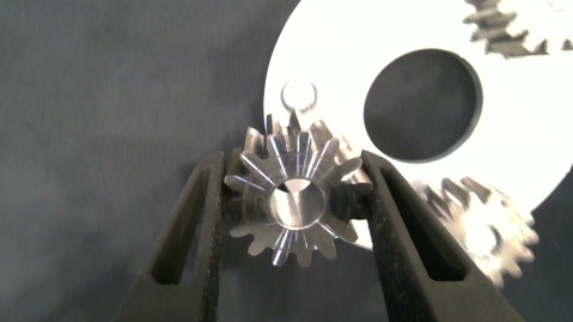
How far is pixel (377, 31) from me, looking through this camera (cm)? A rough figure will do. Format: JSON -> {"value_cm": 17}
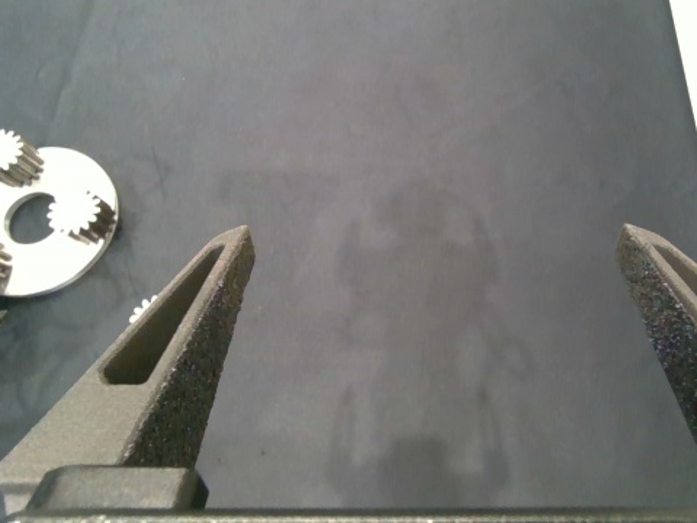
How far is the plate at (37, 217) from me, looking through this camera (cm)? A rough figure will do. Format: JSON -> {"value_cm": 45}
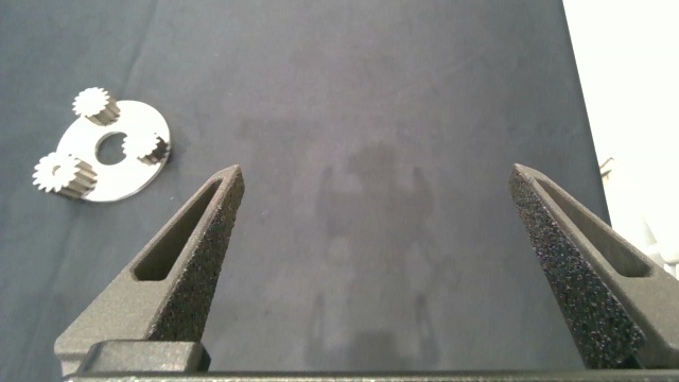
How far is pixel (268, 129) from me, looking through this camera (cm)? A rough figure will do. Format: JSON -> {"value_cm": 44}
